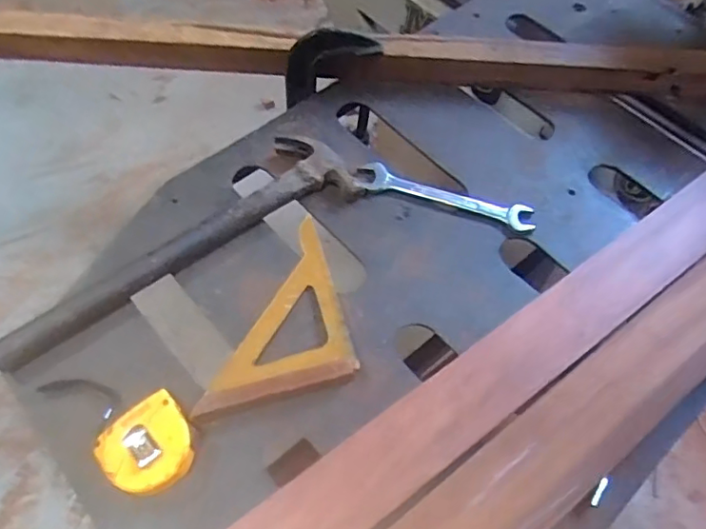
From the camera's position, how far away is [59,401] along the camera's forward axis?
478mm

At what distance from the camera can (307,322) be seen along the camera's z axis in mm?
518

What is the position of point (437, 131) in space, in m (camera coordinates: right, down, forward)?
(0.095, -0.150, 0.648)

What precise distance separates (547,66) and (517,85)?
0.038 m

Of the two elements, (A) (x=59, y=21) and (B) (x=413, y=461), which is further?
(A) (x=59, y=21)

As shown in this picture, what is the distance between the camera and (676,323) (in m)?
0.483

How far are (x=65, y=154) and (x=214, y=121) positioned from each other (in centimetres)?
43.1

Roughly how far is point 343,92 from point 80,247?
1064mm

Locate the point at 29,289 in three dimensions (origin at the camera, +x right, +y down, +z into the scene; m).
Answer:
(-0.809, 0.063, 1.429)

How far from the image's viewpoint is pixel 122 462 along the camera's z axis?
43.1 centimetres

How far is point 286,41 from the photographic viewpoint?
0.659m

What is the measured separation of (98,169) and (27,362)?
1.300 meters

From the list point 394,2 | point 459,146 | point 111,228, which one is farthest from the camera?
point 111,228

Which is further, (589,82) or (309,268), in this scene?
(589,82)

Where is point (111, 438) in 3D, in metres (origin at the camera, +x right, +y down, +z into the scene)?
(-0.186, 0.134, 0.441)

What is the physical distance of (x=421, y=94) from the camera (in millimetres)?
690

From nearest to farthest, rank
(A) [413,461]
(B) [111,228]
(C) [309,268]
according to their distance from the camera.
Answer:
(A) [413,461] < (C) [309,268] < (B) [111,228]

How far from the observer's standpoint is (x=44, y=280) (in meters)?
1.444

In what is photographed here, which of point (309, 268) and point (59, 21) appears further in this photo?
point (59, 21)

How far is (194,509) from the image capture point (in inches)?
17.86

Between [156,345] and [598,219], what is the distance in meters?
0.454

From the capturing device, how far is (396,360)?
510mm

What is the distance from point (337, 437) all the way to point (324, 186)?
25.1cm
